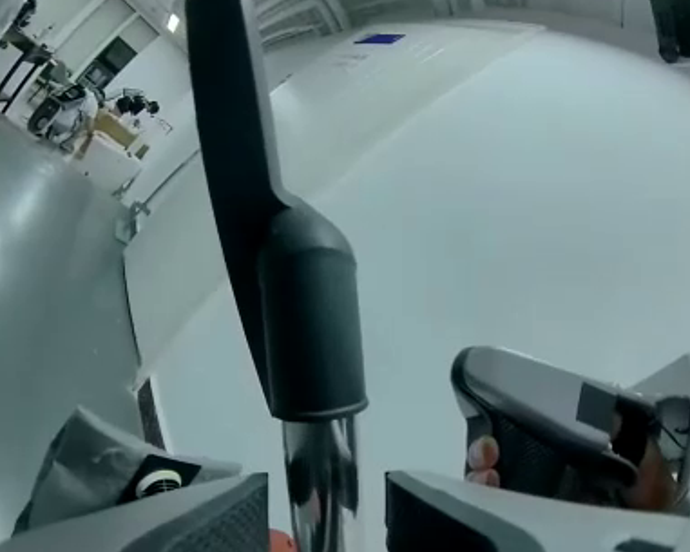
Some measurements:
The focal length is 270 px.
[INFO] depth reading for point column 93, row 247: 119.2 cm.
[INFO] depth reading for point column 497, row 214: 50.7 cm.
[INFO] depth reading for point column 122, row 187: 272.0 cm.
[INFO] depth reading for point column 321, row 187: 76.0 cm.
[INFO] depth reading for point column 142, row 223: 159.4 cm.
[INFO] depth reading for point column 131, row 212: 182.6 cm.
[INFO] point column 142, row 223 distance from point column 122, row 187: 184.4 cm.
